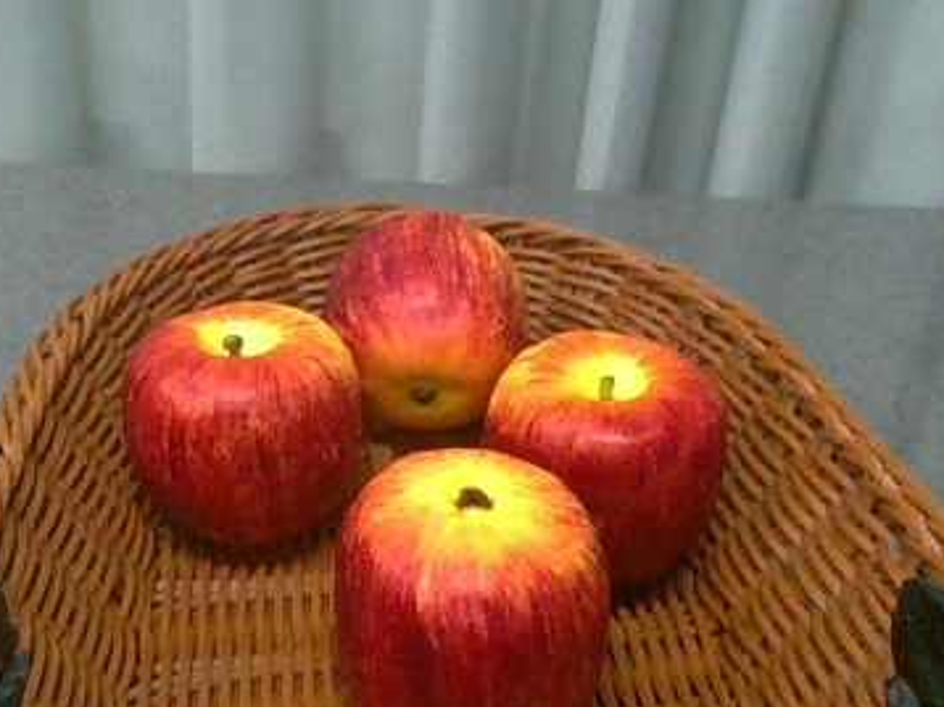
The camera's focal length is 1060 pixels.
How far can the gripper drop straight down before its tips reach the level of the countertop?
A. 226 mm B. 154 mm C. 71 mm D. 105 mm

B

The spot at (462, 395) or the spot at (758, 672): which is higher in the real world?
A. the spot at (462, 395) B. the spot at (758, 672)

A

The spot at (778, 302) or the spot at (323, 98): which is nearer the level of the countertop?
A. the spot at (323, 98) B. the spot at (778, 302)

B

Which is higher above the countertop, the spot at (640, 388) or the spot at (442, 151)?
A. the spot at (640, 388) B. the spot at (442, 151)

A

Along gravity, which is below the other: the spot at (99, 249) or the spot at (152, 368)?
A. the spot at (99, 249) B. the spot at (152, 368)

A

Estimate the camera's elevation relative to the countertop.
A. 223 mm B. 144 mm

A

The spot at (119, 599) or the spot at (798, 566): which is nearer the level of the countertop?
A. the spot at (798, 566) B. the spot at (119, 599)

B

